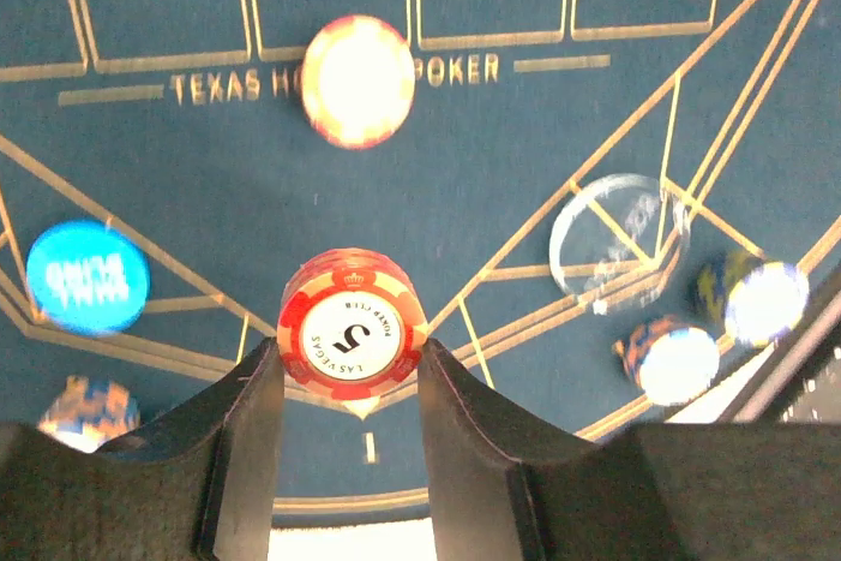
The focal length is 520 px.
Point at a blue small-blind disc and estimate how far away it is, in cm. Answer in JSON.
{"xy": [86, 269], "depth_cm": 22.1}
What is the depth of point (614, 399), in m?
0.28
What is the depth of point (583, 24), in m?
0.21
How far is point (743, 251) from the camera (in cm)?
24.9
